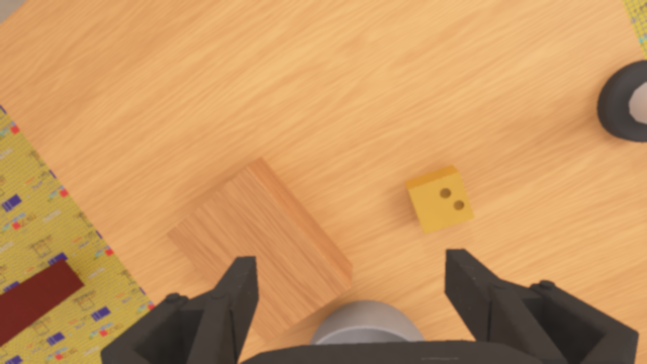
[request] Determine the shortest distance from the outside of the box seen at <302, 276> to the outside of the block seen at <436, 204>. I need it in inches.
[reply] 4.3
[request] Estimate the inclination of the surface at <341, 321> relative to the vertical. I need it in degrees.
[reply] 5
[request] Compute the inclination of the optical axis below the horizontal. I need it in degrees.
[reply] 73
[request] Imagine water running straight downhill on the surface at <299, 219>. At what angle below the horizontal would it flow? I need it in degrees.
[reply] 89
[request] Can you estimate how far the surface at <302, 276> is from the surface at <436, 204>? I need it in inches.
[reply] 7.3
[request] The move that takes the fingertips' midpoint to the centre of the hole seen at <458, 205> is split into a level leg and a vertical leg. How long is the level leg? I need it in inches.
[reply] 5.2
